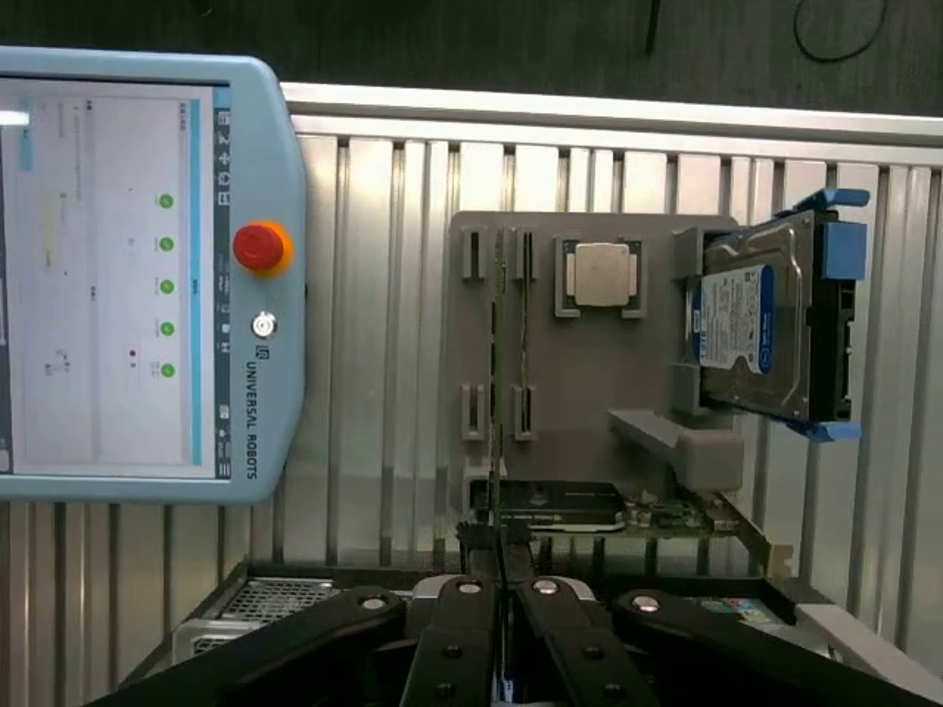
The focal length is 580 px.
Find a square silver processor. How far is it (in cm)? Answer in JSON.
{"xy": [600, 268], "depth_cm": 40.3}
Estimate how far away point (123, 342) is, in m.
0.386
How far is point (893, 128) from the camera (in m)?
0.426
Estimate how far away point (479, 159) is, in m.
0.418
